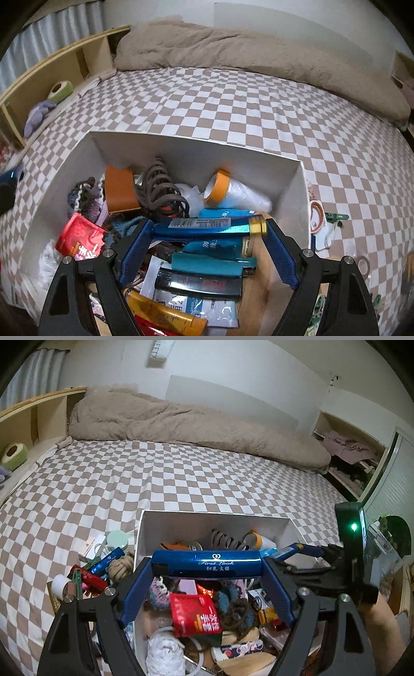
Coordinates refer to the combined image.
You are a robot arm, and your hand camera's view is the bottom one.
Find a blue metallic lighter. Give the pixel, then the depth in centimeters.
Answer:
(207, 563), 10.1 centimeters

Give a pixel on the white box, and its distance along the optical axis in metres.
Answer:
(214, 522), 0.284 metres

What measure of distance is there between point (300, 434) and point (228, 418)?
2.540ft

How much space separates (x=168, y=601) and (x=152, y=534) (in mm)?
121

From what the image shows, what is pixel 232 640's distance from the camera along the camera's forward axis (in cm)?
17.0

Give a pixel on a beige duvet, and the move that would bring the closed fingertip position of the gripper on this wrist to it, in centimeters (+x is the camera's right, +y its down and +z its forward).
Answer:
[181,423], offset (-13.2, -55.7, 63.2)

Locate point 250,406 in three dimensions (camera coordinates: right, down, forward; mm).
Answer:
(346, -862, 974)

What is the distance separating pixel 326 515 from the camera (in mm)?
644

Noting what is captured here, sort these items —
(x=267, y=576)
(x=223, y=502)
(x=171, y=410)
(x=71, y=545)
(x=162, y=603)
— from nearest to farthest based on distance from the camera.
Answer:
(x=267, y=576) → (x=162, y=603) → (x=71, y=545) → (x=223, y=502) → (x=171, y=410)

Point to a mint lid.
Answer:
(118, 539)

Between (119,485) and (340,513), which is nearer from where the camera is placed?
(340,513)

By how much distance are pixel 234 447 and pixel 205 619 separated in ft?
2.912

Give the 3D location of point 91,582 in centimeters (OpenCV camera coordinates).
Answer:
(-19.3, 11.0, 20.2)

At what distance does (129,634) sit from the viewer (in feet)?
0.504

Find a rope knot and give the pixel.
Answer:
[122,568]

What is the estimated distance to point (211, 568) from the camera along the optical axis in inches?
3.95

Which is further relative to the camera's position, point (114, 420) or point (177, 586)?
point (114, 420)

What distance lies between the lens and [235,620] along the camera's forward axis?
7.01 inches

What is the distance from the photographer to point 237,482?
0.617 m

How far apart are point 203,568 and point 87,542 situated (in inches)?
11.43

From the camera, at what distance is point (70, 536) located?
26.5cm

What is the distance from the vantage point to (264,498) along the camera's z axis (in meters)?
0.589
